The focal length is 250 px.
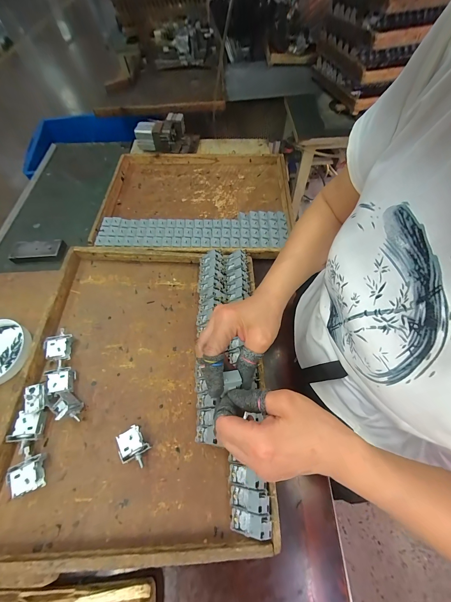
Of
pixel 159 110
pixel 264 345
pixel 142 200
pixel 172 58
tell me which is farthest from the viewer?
pixel 172 58

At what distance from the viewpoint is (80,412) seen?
0.391 meters

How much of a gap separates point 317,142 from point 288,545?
1017mm

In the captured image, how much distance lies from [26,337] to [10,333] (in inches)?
1.32

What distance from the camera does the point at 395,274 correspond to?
0.708ft

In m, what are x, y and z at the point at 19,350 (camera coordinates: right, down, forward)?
(-0.383, 0.092, 0.458)

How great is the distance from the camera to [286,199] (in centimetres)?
67.9

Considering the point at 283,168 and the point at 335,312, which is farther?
the point at 283,168

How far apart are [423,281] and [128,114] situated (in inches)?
40.76

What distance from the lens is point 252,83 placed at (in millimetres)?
992

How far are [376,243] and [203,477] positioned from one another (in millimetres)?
387

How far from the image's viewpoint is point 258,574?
1.097 ft

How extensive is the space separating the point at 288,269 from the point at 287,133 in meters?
1.119

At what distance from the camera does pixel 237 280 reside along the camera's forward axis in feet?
1.646

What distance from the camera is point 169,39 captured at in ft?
3.575

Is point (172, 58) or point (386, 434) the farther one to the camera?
point (172, 58)

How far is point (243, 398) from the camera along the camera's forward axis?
0.870 ft

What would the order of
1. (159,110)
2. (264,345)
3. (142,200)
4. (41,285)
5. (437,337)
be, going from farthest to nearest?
(159,110), (142,200), (41,285), (264,345), (437,337)

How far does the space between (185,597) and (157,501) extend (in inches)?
4.57

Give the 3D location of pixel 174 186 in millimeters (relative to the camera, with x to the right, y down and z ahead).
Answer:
(-153, -345, 740)

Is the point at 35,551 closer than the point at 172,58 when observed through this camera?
Yes

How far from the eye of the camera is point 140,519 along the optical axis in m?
0.337

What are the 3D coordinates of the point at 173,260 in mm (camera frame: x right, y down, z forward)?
(-117, -93, 560)
